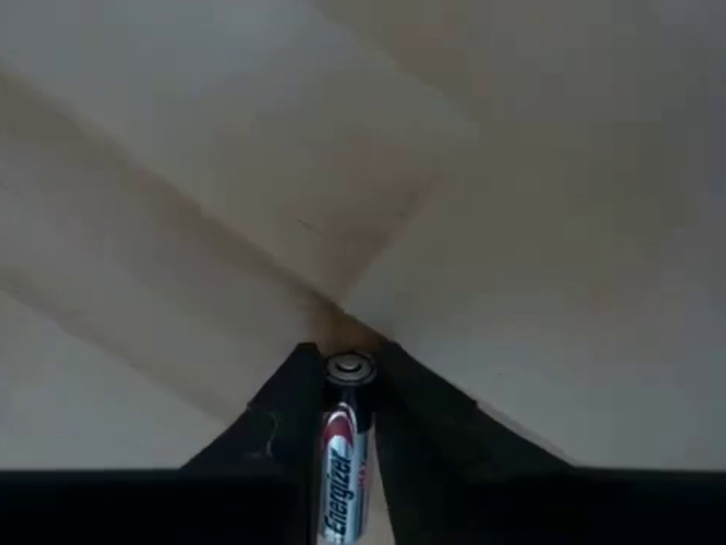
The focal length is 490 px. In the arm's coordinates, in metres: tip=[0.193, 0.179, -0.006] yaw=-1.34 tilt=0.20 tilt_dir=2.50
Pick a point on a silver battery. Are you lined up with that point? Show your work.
Silver battery: pixel (341, 445)
Where the gripper would land: (348, 359)
Offset right in the image ≈ 0.000 m
Offset up in the image ≈ -0.008 m
Image right, in the arm's axes = (cos(yaw), sin(yaw)) = (cos(-1.34), sin(-1.34)) = (0.229, -0.973)
Image up, in the arm's axes = (-sin(yaw), cos(yaw)) = (0.973, 0.229)
Move = offset right · image right + offset up · image up = 0.000 · (0.229, -0.973) + (-0.008) · (0.973, 0.229) = (-0.008, -0.002) m
New position = tip + move = (0.193, 0.179) + (-0.008, -0.002) = (0.185, 0.177) m
Distance to move = √((-0.008)² + (-0.002)²) = 0.008 m
Lined up (within 0.02 m)? 0.008 < 0.02, so yes
